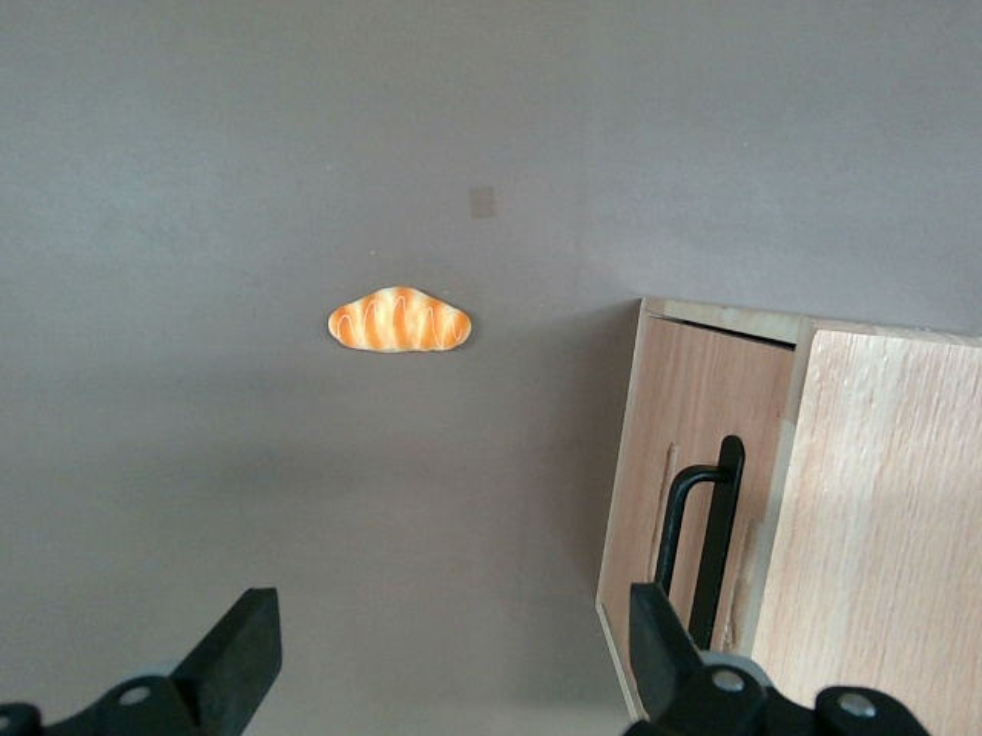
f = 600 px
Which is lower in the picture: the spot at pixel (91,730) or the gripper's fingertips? the spot at pixel (91,730)
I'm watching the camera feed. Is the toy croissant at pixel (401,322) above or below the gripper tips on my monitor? above
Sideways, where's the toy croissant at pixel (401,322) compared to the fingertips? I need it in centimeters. 7.5 cm left
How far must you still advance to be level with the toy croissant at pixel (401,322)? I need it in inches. 16.3 in
